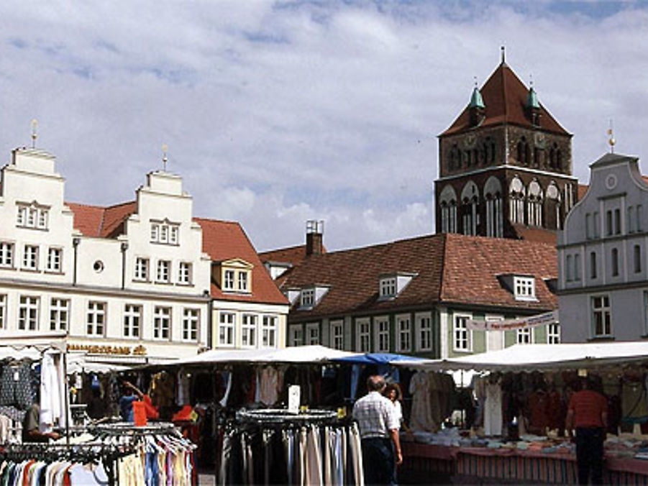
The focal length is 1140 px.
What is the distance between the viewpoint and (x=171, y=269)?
41251 millimetres

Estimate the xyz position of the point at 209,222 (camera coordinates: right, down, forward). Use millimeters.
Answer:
(-4611, -826, 45866)

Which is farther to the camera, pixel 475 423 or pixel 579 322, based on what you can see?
pixel 579 322

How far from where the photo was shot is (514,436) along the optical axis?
57.0 feet

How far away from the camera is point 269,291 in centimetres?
4403

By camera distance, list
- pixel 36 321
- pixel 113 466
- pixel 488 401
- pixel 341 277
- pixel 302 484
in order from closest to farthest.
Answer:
pixel 113 466 → pixel 302 484 → pixel 488 401 → pixel 36 321 → pixel 341 277

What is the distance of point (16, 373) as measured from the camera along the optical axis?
17507 mm

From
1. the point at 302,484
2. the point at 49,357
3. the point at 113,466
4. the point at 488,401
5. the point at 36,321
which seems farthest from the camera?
the point at 36,321

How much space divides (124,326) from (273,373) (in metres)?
17.0

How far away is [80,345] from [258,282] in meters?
8.42

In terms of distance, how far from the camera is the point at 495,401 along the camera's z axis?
18.7 meters

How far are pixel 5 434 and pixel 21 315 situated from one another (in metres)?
21.3

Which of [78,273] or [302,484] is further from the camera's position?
[78,273]

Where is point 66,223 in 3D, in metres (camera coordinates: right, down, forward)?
(-8.73, -0.67, 38.63)

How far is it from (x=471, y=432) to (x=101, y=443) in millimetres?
8553

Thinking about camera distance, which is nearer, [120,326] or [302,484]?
[302,484]

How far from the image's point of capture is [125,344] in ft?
130

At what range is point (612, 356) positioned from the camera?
15.0 metres

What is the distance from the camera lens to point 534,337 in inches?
1697

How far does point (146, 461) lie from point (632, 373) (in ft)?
30.2

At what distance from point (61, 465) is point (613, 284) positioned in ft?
96.7

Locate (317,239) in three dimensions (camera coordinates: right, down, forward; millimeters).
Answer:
(-309, -189, 54288)

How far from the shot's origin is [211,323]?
137ft
